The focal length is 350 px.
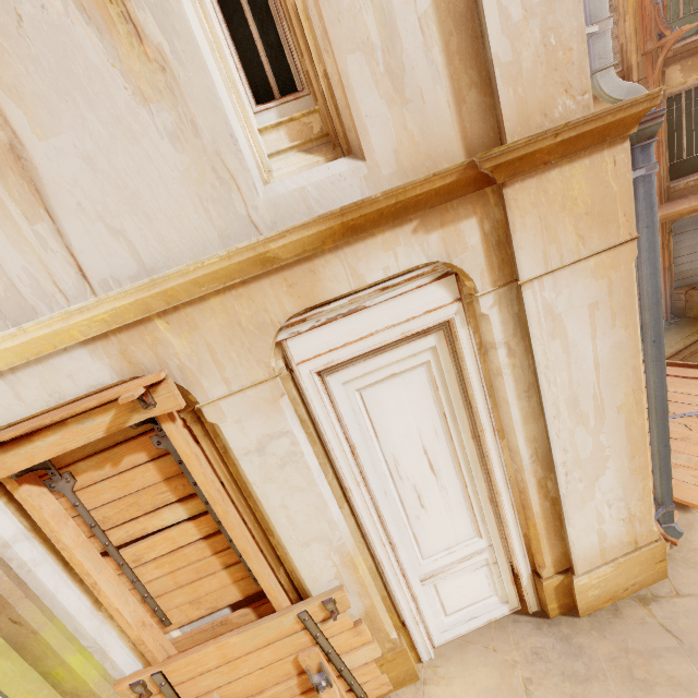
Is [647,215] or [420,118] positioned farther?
[647,215]

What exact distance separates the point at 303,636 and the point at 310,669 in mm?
365

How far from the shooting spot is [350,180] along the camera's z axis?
2.48 meters

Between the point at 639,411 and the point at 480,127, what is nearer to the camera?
the point at 480,127

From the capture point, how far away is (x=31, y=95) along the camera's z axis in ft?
6.77

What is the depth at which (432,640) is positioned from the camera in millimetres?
3926

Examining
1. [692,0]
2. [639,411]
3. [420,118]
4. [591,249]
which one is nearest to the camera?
[420,118]

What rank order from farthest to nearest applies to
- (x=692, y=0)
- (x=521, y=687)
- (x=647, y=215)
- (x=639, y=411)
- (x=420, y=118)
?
1. (x=692, y=0)
2. (x=521, y=687)
3. (x=639, y=411)
4. (x=647, y=215)
5. (x=420, y=118)

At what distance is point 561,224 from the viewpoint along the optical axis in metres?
2.54

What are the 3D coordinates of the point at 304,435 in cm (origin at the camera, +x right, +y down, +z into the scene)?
(-36, 71, 284)

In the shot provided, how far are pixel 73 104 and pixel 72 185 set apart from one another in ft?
1.53

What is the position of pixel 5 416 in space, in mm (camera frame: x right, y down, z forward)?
(-2321, 454, 2361)

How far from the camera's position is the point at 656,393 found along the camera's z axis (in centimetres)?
339

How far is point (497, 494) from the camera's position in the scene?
342 centimetres

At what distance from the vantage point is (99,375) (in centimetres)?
239

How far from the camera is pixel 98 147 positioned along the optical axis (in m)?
2.19

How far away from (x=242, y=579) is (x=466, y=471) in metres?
2.36

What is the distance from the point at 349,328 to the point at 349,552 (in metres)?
2.07

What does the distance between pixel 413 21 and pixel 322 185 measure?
118 cm

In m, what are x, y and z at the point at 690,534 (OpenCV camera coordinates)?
(4.05, 2.20, 4.13)

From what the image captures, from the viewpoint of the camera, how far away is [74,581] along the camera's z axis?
2.90m

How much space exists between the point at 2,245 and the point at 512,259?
3.49 meters

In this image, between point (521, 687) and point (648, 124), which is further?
point (521, 687)
